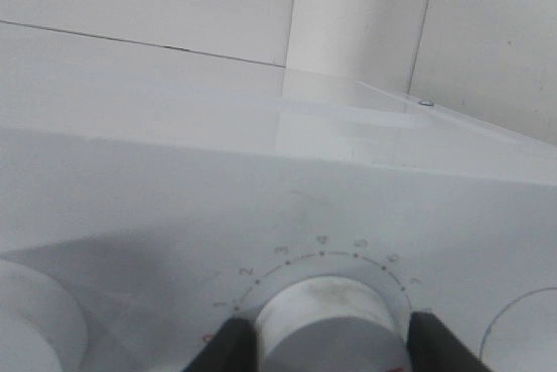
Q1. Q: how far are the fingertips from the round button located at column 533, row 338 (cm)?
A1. 5.8 centimetres

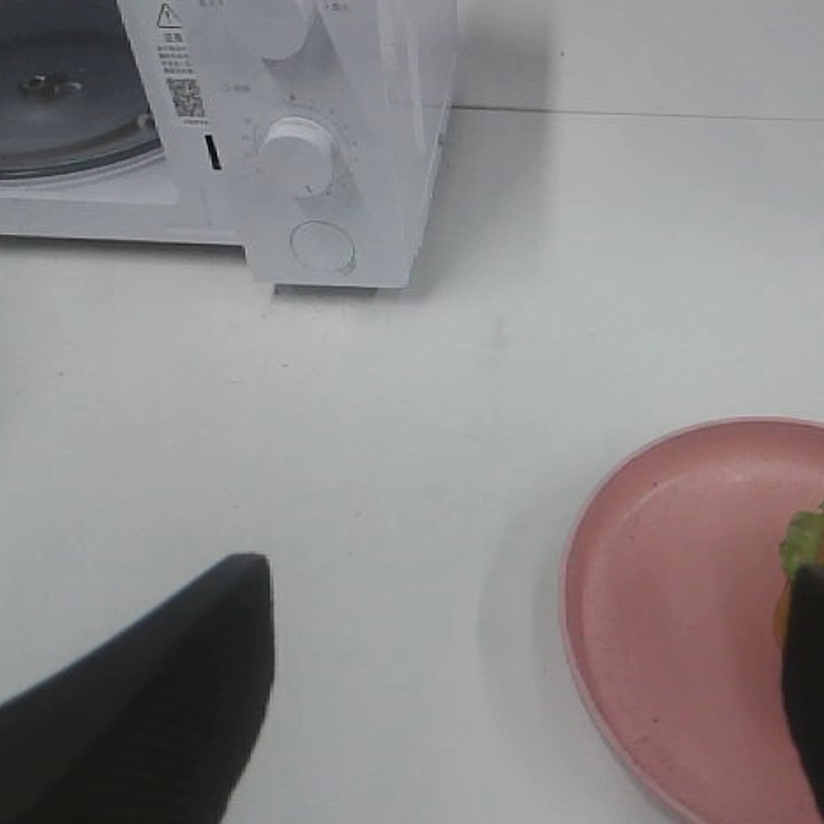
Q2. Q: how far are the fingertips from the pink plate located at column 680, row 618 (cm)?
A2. 27.0 centimetres

